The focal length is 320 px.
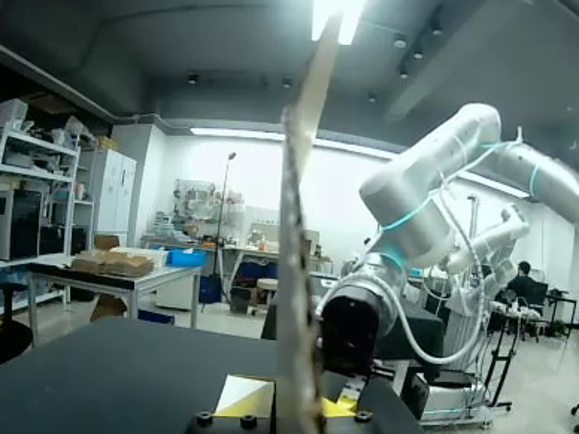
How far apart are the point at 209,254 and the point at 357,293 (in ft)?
13.630

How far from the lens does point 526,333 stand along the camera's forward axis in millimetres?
3721

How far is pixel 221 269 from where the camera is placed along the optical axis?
169.14 inches

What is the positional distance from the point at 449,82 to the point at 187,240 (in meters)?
4.204

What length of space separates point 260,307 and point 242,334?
92.5cm

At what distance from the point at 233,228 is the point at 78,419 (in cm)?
454.7

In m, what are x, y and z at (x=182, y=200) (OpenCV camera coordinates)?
(-1.694, -0.303, 4.834)

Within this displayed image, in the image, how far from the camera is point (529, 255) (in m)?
4.308

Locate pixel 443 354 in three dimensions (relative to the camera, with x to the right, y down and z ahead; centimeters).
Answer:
(103.8, 86.3, 174.9)

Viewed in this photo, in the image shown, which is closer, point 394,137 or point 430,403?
point 430,403

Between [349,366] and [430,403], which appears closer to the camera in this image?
[349,366]

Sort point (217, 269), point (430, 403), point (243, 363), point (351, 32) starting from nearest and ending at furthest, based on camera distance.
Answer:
point (243, 363)
point (430, 403)
point (351, 32)
point (217, 269)

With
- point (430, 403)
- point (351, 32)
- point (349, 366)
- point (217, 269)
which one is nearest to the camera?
point (349, 366)

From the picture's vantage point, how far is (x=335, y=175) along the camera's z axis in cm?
497.6

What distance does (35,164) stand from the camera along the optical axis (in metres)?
2.400

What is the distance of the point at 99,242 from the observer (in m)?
1.819

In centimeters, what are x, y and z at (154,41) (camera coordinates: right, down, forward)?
(-164.4, -232.4, 327.2)

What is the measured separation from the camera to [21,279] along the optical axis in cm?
213.1

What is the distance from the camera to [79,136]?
2.949 metres

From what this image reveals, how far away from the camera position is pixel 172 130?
4.840m

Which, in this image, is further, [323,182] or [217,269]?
[323,182]

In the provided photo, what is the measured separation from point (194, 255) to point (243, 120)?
3.032 metres

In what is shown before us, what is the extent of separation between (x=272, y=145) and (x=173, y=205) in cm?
184.2
